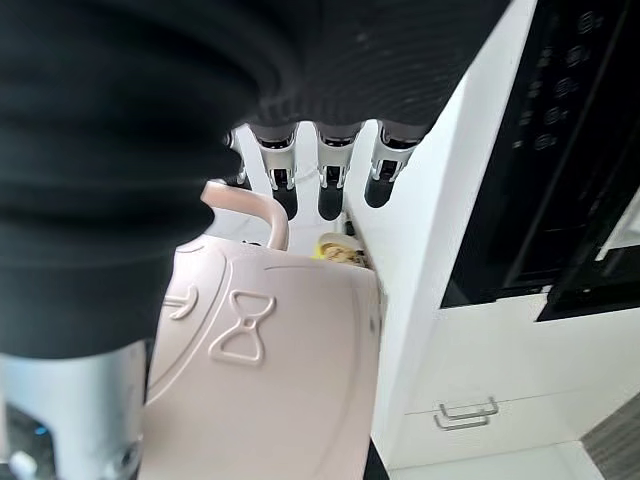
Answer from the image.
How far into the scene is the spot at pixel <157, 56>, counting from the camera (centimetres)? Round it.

Somewhere near 4 centimetres.

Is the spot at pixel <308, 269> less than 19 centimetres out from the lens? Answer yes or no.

yes

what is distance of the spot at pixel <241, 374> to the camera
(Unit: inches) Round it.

The depth is 4 inches.

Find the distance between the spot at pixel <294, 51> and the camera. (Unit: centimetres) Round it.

Roughly 6 centimetres from the viewpoint.

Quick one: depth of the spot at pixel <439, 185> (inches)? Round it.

Roughly 13 inches from the viewpoint.

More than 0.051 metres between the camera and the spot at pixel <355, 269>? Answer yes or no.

yes

